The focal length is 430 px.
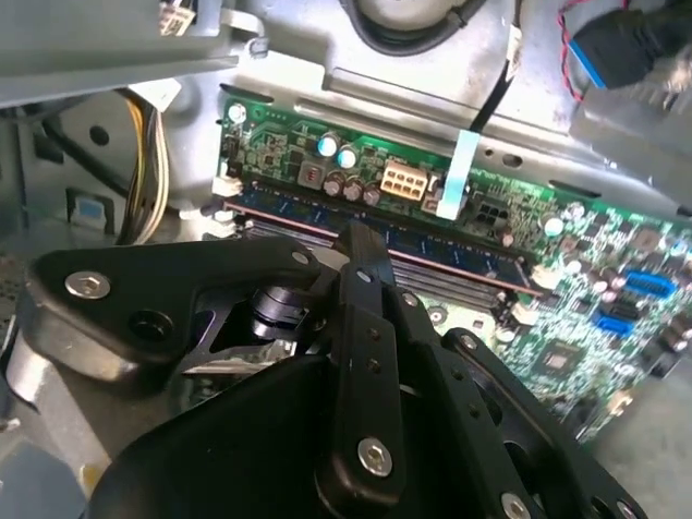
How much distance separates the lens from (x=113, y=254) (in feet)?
0.257

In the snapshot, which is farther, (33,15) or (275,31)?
(275,31)

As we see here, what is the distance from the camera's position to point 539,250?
8.06 inches

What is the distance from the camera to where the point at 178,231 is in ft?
0.760

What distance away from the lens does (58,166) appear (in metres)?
0.223

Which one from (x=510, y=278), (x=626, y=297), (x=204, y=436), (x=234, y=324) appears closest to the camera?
(x=204, y=436)

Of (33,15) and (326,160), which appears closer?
(33,15)

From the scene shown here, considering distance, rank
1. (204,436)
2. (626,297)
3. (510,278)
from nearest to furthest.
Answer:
(204,436) < (510,278) < (626,297)

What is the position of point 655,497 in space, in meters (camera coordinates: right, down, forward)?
(0.153, 0.118, 0.211)

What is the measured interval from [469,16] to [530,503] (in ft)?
0.543

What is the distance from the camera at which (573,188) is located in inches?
7.80

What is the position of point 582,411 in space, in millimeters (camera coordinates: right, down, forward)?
(136, 87, 246)

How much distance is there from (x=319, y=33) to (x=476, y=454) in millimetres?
177

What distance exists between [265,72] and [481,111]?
0.309 ft

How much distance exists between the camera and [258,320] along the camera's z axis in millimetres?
106

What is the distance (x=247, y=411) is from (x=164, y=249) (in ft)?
0.125

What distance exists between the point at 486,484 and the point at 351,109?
16.6cm

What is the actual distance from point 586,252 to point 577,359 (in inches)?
2.53

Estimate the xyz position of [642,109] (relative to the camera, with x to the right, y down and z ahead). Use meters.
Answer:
(0.096, -0.049, 0.138)

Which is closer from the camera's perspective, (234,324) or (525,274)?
(234,324)

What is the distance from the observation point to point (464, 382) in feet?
0.290

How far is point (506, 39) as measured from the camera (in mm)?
177

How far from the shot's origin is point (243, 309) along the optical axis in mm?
105
